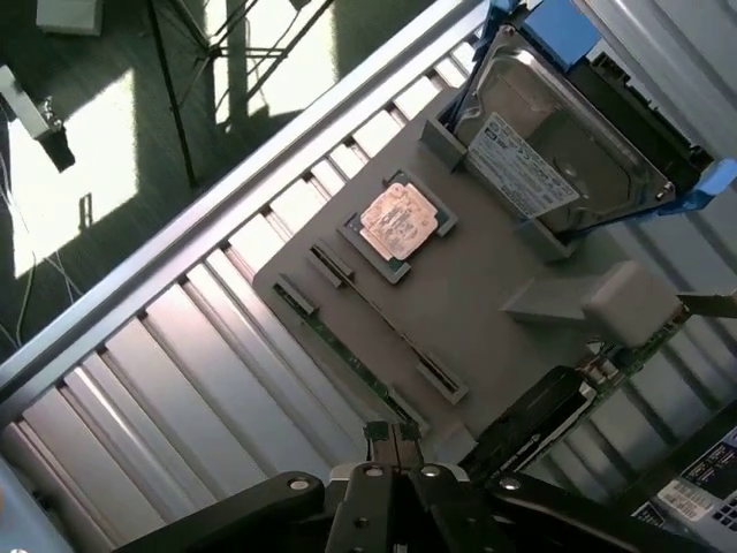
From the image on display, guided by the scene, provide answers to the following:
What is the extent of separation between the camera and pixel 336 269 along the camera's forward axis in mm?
296

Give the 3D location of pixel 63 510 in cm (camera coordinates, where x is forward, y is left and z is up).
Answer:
(32.6, 22.1, -16.7)

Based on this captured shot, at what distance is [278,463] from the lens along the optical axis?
0.327 m

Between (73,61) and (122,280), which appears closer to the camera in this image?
(122,280)

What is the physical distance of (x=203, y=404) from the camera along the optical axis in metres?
0.329

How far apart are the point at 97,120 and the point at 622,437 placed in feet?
4.497

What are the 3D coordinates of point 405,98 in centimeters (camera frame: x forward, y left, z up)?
(33.6, -2.9, 13.6)

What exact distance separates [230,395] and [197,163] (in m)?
1.001

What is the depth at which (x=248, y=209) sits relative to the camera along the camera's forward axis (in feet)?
1.098

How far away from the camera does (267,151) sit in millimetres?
336

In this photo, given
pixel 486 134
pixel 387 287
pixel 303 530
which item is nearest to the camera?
pixel 303 530

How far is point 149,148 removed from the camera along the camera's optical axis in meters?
1.189

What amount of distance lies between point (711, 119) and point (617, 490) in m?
0.281

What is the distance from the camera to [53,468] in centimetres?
33.0

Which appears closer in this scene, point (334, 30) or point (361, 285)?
point (361, 285)

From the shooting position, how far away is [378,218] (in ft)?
1.021

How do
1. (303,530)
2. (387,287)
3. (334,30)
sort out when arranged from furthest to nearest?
1. (334,30)
2. (387,287)
3. (303,530)

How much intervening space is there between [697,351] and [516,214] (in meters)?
0.170

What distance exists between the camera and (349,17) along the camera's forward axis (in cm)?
119.2

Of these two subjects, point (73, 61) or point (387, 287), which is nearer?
point (387, 287)

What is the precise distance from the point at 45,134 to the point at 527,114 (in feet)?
4.301

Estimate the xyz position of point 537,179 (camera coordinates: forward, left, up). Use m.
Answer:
(0.250, -0.094, 0.057)

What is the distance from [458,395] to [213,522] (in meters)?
0.237
